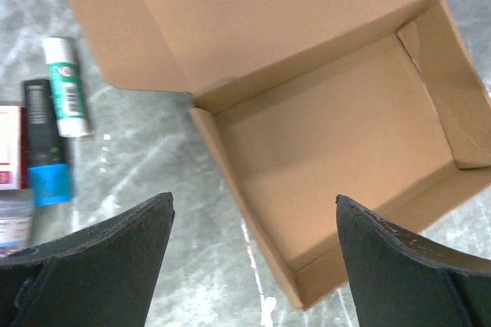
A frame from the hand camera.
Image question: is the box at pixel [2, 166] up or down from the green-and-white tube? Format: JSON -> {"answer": "down"}
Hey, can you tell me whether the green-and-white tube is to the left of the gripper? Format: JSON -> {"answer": true}
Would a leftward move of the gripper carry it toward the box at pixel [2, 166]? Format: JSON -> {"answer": true}
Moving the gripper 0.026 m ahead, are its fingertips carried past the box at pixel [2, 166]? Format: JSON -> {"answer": false}
